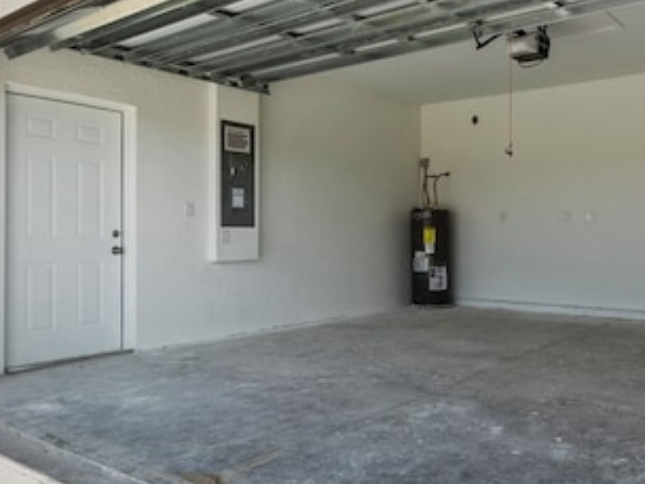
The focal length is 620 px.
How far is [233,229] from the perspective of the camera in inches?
241

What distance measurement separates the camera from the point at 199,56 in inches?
213

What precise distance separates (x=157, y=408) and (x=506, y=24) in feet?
10.6

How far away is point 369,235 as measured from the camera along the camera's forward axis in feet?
24.6

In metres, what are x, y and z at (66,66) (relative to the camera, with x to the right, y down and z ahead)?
(-1.86, -1.33, 5.22)

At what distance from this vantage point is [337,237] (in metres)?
7.14

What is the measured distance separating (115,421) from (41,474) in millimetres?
688

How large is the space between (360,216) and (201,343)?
2.46m

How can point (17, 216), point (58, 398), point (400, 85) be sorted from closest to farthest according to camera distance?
point (58, 398) → point (17, 216) → point (400, 85)

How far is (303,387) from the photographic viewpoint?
4.14m

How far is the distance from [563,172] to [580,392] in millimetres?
3887

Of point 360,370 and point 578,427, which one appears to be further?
point 360,370

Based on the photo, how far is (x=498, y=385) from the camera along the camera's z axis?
3905mm

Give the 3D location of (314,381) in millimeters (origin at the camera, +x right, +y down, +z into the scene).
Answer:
(-29, 946, 4292)

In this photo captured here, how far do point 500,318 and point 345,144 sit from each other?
8.70ft

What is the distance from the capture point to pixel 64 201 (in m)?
5.28

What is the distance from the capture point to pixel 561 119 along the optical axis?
6.85m

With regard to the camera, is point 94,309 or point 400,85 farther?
point 400,85

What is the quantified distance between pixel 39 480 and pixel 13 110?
3.05m

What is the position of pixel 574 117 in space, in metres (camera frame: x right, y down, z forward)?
(2.90, -1.45, 6.75)

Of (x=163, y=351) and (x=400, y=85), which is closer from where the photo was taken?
(x=163, y=351)

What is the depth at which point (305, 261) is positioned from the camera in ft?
22.3

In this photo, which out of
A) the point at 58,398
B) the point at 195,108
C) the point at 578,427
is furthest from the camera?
the point at 195,108
